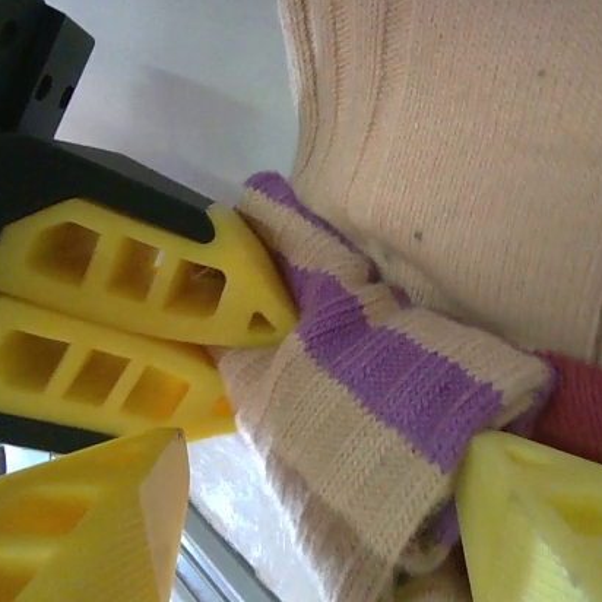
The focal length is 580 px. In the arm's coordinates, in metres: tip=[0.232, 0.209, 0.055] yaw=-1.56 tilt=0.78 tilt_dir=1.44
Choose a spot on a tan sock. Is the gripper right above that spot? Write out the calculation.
Tan sock: pixel (494, 57)
Going straight down, the gripper lands at: (322, 456)
Gap right in the image ≈ 0.000 m
Gap up in the image ≈ 0.061 m
Image right, in the arm's axes = (cos(yaw), sin(yaw)) = (cos(-1.56), sin(-1.56)) = (0.011, -1.000)
Image up, in the arm's axes = (-sin(yaw), cos(yaw)) = (1.000, 0.011)
Move = gap right × image right + gap up × image up = 0.000 × (0.011, -1.000) + 0.061 × (1.000, 0.011) = (0.061, 0.001) m
New position = tip + move = (0.232, 0.209) + (0.061, 0.001) = (0.293, 0.210) m
Length of the move = √(0.061² + 0.001²) = 0.061 m
Lined up (within 0.02 m)? 0.061 ≥ 0.02, so no
